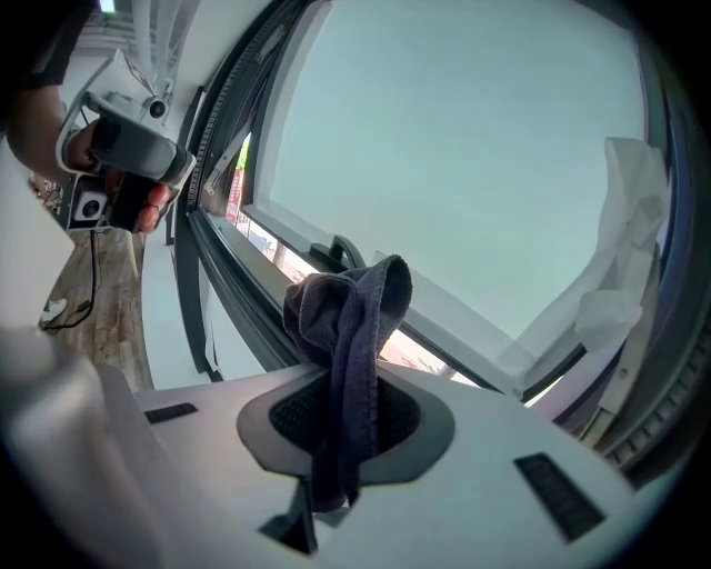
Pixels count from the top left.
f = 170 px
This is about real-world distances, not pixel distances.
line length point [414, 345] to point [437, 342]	3 centimetres.
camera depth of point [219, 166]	34 centimetres.
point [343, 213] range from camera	30 centimetres.
